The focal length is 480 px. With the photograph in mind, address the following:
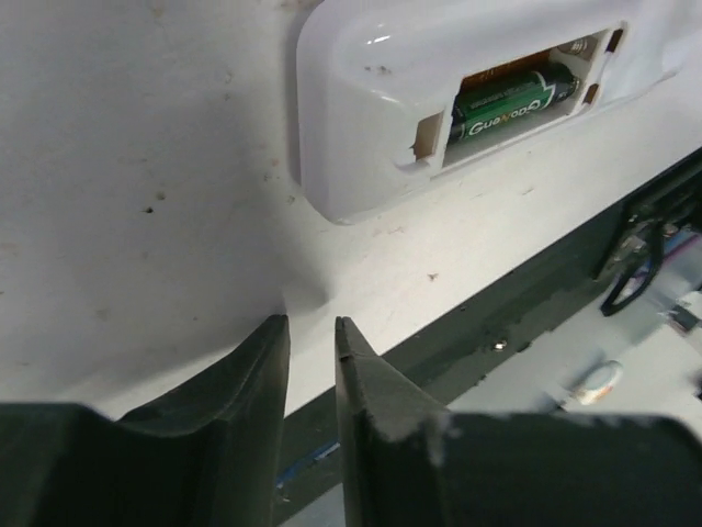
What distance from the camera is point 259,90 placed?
0.094 m

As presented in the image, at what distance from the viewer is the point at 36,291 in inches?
3.65

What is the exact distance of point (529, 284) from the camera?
0.884ft

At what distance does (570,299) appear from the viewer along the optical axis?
0.338m

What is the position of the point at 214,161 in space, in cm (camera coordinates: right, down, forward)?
(-2.9, -2.1, 9.8)

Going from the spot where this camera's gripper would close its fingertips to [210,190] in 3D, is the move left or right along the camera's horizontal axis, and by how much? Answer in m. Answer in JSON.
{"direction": "left", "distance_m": 0.018}

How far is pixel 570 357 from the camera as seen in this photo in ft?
1.644

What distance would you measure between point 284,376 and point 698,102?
23.8 cm

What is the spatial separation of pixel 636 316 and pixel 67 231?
24.71 inches

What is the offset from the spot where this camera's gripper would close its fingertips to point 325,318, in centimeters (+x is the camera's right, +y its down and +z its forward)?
(0.4, 0.1, 1.7)

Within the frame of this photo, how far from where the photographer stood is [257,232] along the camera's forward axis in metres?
0.119

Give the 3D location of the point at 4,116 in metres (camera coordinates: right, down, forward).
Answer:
(-0.054, -0.023, 0.070)

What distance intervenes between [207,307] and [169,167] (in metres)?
0.046

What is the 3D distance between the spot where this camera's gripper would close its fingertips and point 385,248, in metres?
0.035

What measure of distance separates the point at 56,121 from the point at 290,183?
52mm

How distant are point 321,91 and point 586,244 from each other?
0.791 feet

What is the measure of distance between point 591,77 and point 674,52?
3.5 centimetres

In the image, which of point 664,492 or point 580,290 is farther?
point 580,290

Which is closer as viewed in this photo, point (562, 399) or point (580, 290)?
point (580, 290)

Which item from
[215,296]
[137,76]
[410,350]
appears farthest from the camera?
[410,350]

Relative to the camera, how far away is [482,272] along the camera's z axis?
21.9 centimetres

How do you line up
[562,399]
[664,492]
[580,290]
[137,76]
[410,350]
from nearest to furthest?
1. [664,492]
2. [137,76]
3. [410,350]
4. [580,290]
5. [562,399]

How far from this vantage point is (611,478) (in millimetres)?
31

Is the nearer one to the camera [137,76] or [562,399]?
[137,76]

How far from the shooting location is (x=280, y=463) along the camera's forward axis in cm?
22.9

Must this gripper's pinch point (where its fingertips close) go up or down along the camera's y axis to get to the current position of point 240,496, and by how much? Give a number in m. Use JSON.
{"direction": "down", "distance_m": 0.017}

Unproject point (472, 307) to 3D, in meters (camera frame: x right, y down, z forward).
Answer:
(0.060, 0.022, 0.241)
